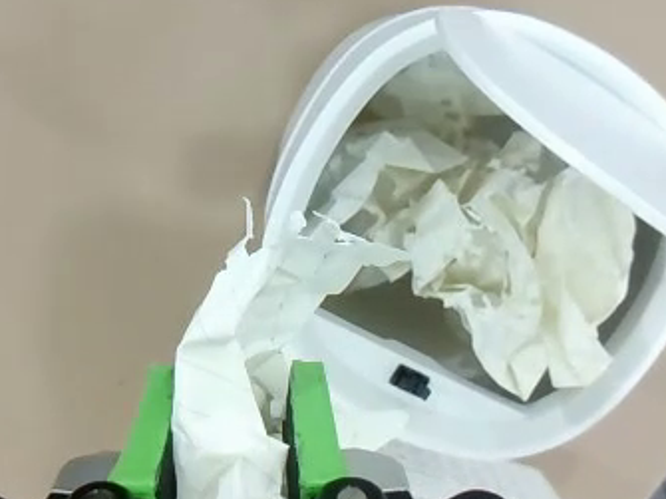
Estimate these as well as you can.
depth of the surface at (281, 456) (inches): 5.1
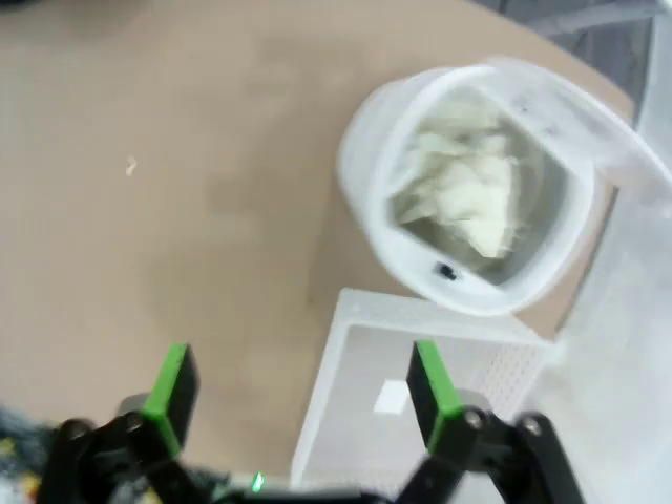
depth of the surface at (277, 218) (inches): 12.6
